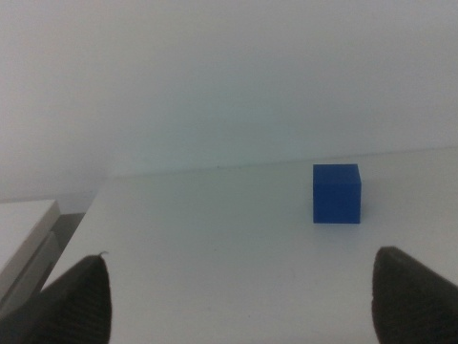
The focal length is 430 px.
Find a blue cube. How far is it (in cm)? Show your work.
Location: (337, 193)
Opposite edges: (337, 164), (337, 223)
Size in the image = 223 - 164 = 59 px
Actual size ≈ 6.8 cm
Distance = focal length × actual size / size in the image = 430 × 6.8 / 59 = 49.6 cm
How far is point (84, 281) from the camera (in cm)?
9.9
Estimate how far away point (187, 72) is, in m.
0.606
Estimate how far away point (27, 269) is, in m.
0.514
